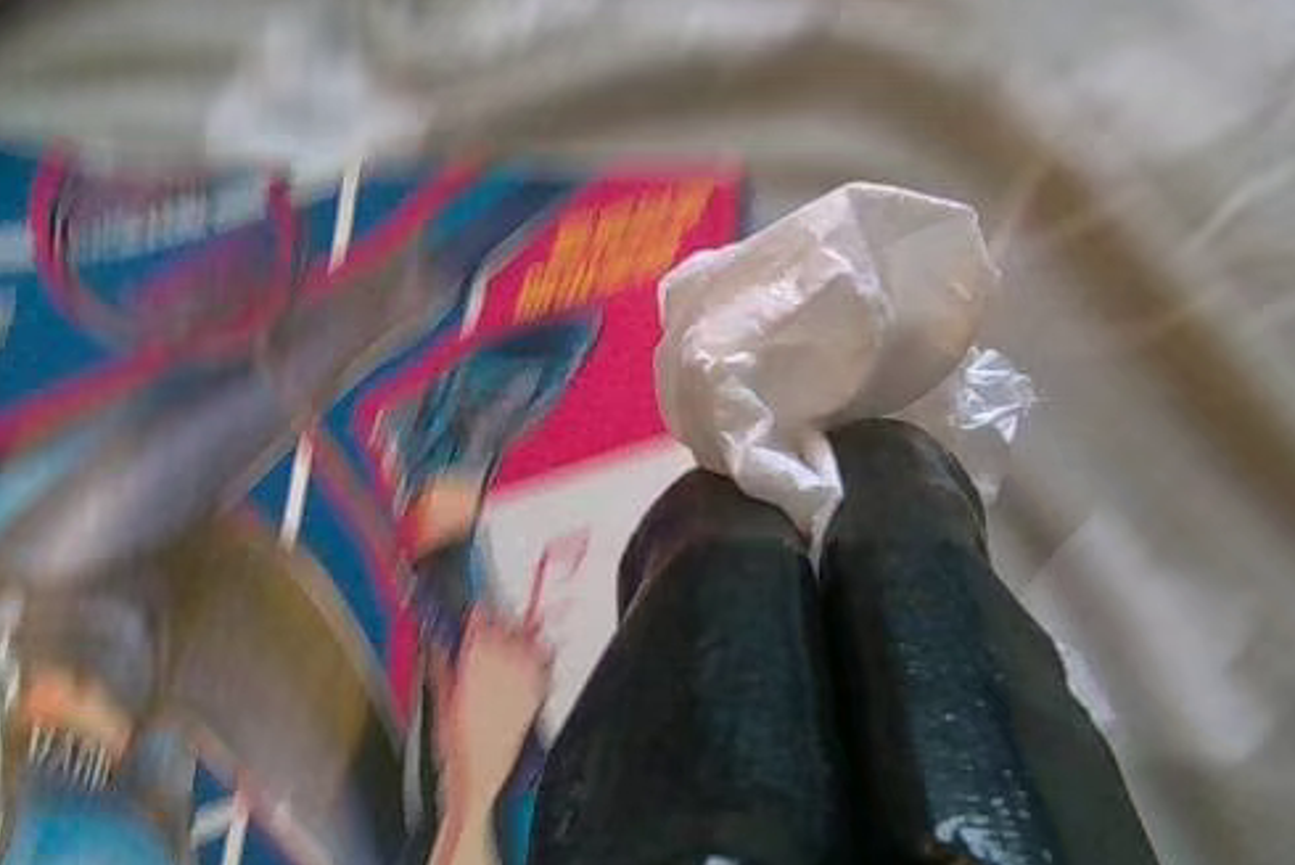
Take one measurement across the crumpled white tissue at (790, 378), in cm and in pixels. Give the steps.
Real size ≈ 3.0 cm
Edges: (665, 415), (982, 322)
Size in the image = sqrt((982 - 665)^2 + (415 - 322)^2) = 330 px
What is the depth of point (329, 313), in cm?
18.6
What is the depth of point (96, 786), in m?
0.152
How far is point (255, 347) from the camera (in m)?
0.182
